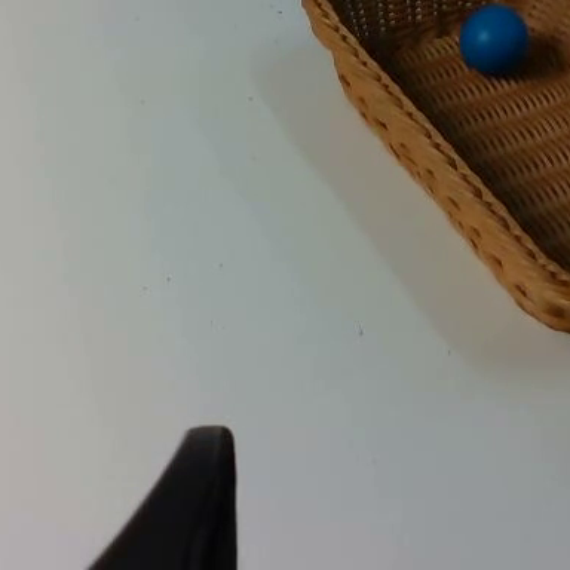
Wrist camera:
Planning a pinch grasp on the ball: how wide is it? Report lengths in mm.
Looks like 47 mm.
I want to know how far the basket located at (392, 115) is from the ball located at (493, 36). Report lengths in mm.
About 126 mm apart.
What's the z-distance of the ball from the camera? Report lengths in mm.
The ball sits about 614 mm away.
